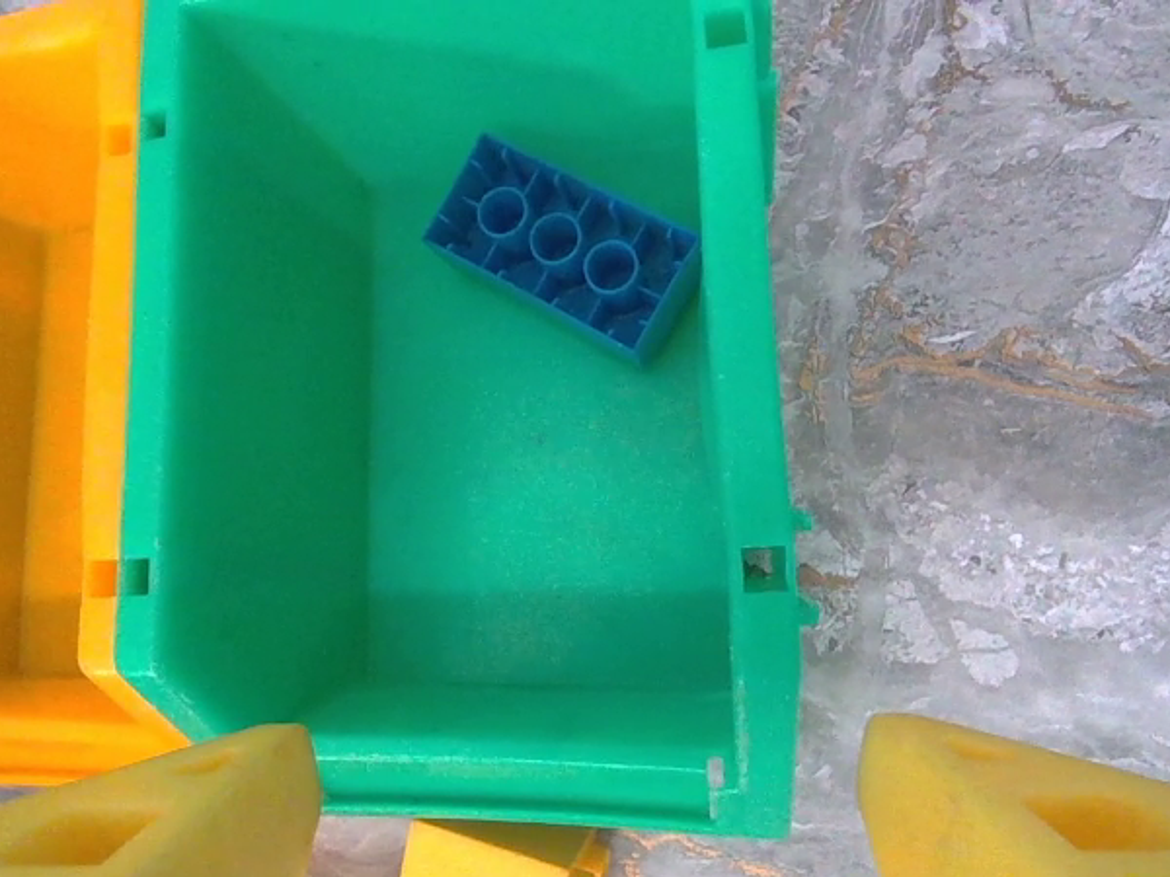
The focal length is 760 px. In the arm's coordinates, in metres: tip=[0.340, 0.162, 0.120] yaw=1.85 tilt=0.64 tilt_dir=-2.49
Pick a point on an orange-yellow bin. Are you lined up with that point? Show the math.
Orange-yellow bin: pixel (45, 78)
Going straight down, the gripper lands at: (690, 667)
Offset right in the picture ~ -0.131 m
Offset up in the picture ~ 0.135 m
Picture right, in the arm's axes = (cos(yaw), sin(yaw)) = (cos(1.85), sin(1.85)) = (-0.276, 0.961)
Picture up, in the arm's axes = (-sin(yaw), cos(yaw)) = (-0.961, -0.276)
Move = offset right * picture right + offset up * picture up = -0.131 * (-0.276, 0.961) + 0.135 * (-0.961, -0.276) = (-0.094, -0.163) m
Goal = tip + move = (0.340, 0.162) + (-0.094, -0.163) = (0.246, -0.001) m
Length of the move = sqrt((-0.094)**2 + (-0.163)**2) = 0.188 m
Lined up (within 0.02 m)? 0.188 >= 0.02, so no
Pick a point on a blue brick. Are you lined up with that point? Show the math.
Blue brick: pixel (591, 258)
Going straight down, the gripper lands at: (690, 667)
Offset right in the picture ~ -0.017 m
Offset up in the picture ~ 0.097 m
Picture right, in the arm's axes = (cos(yaw), sin(yaw)) = (cos(1.85), sin(1.85)) = (-0.276, 0.961)
Picture up, in the arm's axes = (-sin(yaw), cos(yaw)) = (-0.961, -0.276)
Move = offset right * picture right + offset up * picture up = -0.017 * (-0.276, 0.961) + 0.097 * (-0.961, -0.276) = (-0.089, -0.043) m
Goal = tip + move = (0.340, 0.162) + (-0.089, -0.043) = (0.251, 0.119) m
Length of the move = sqrt((-0.089)**2 + (-0.043)**2) = 0.099 m
Lined up (within 0.02 m)? 0.099 >= 0.02, so no
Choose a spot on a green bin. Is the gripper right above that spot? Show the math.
Green bin: pixel (435, 534)
Going straight down, the gripper lands at: (690, 667)
Offset right in the picture ~ -0.067 m
Offset up in the picture ~ 0.034 m
Picture right, in the arm's axes = (cos(yaw), sin(yaw)) = (cos(1.85), sin(1.85)) = (-0.276, 0.961)
Picture up, in the arm's axes = (-sin(yaw), cos(yaw)) = (-0.961, -0.276)
Move = offset right * picture right + offset up * picture up = -0.067 * (-0.276, 0.961) + 0.034 * (-0.961, -0.276) = (-0.014, -0.074) m
Goal = tip + move = (0.340, 0.162) + (-0.014, -0.074) = (0.326, 0.088) m
Length of the move = sqrt((-0.014)**2 + (-0.074)**2) = 0.075 m
Lined up (within 0.02 m)? 0.075 >= 0.02, so no
